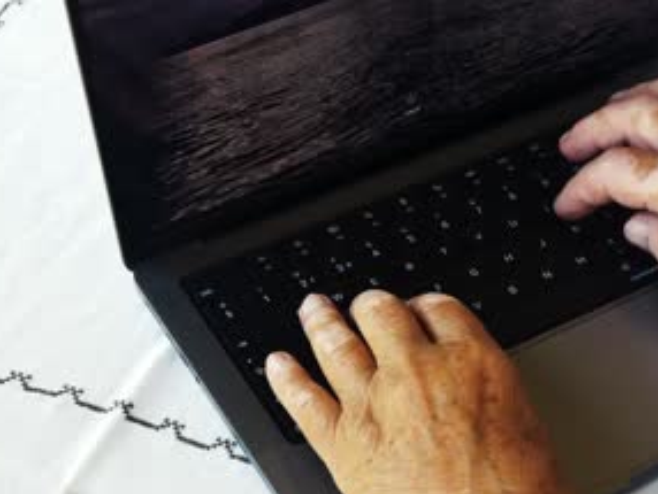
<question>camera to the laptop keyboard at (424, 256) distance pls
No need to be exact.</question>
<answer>98 centimetres</answer>
